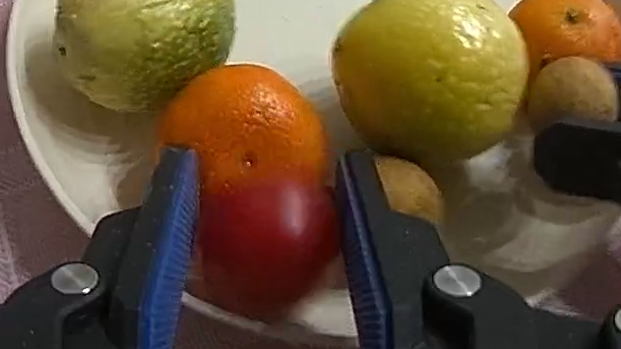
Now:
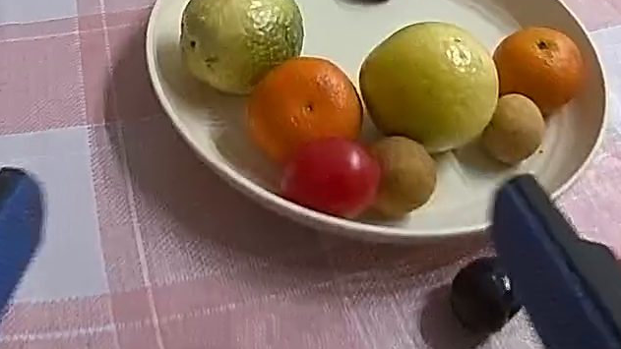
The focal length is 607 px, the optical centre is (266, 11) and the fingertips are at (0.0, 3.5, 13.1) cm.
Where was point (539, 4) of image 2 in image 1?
out of view
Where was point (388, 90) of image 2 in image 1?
[376, 88]
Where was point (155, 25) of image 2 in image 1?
[22, 11]
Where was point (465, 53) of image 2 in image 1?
[486, 27]
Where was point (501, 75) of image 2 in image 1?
[528, 58]
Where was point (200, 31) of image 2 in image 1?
[72, 37]
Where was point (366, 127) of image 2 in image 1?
[344, 149]
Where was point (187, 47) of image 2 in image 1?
[59, 56]
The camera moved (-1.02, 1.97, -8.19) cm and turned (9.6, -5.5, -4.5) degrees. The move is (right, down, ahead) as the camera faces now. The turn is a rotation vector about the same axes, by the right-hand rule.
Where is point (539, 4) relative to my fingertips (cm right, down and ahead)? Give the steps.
Match in image 1: out of view, so can't triangulate
Estimated depth: about 28.5 cm
Right of the camera: about 13.8 cm
Down from the camera: about -0.4 cm
From the fingertips = (right, down, depth) - fingertips = (13.8, -0.4, 28.5) - (0.0, 3.5, 13.1) = (13.8, -3.9, 15.4) cm
Would the fingertips close on that exact spot? no
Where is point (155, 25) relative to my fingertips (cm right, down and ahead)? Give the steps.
Match in image 1: (22, 11)
Lens distortion: too large to triangulate
Estimated depth: about 26.0 cm
Right of the camera = (x - centre x) * depth / focal length = (155 - 266) * 26.0 / 607 = -4.8 cm
Down from the camera = (y - centre y) * depth / focal length = (25 - 11) * 26.0 / 607 = 0.6 cm
From the fingertips = (right, down, depth) - fingertips = (-4.8, 0.6, 26.0) - (0.0, 3.5, 13.1) = (-4.8, -2.9, 12.9) cm
Would the fingertips close on that exact spot? no
